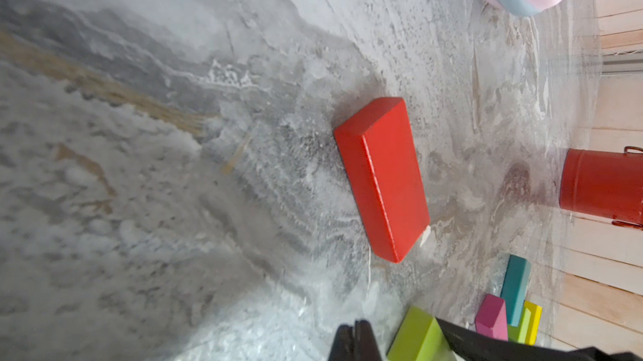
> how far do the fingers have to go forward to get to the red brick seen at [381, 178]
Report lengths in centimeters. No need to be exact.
4
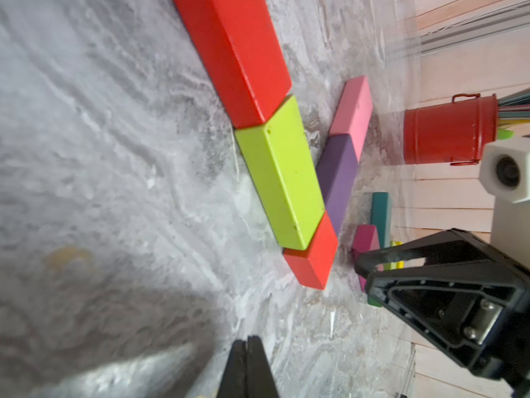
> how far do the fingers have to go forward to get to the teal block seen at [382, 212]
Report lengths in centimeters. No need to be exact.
17
